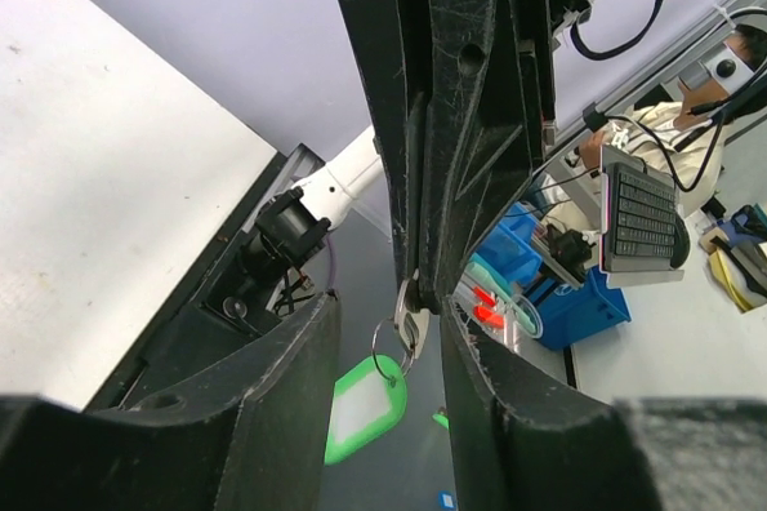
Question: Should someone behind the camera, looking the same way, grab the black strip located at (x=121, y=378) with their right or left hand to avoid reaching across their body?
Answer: Left

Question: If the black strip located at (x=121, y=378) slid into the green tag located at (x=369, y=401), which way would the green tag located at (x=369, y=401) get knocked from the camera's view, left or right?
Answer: Right

